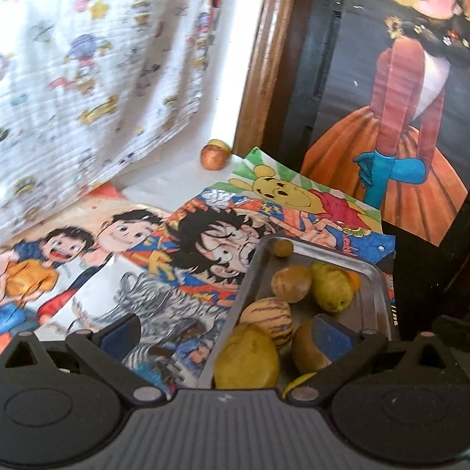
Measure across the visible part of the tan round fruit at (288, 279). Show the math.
Physical size ≈ 4.3 cm
Edges: (275, 273), (308, 290)
Apparent size = √((308 − 275)² + (290 − 273)²) = 37 px
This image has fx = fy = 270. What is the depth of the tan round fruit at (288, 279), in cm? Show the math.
Distance from the camera = focal length × physical size / apparent size = 270 × 4.3 / 37 = 31.4 cm
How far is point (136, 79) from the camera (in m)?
0.329
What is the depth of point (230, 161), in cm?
67.2
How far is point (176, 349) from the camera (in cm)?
23.2
